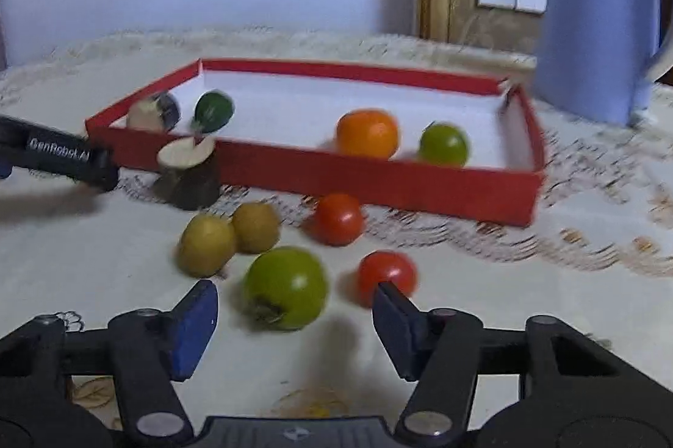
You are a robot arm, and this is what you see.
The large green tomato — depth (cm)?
about 17.0 cm
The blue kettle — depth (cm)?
about 35.1 cm
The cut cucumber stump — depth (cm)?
about 25.3 cm
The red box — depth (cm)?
about 25.6 cm
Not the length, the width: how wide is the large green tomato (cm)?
about 3.5 cm
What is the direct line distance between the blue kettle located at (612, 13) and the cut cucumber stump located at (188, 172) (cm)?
about 42.0 cm
